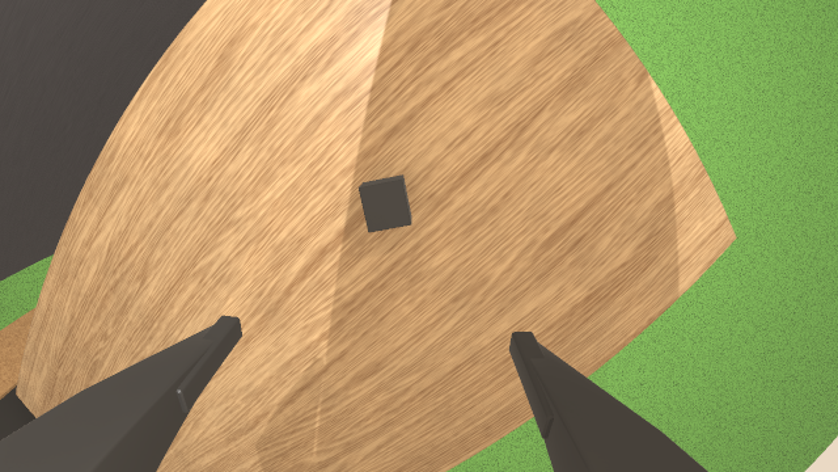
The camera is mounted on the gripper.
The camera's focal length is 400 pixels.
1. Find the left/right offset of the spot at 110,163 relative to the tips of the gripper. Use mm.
Left: 316 mm.
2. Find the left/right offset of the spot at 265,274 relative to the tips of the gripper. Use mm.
Left: 134 mm.
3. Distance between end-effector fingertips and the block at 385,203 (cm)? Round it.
21 cm.
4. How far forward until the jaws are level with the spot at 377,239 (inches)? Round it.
9 in.
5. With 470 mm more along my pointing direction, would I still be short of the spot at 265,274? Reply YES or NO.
NO.
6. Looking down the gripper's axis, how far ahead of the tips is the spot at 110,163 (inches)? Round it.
10 in.
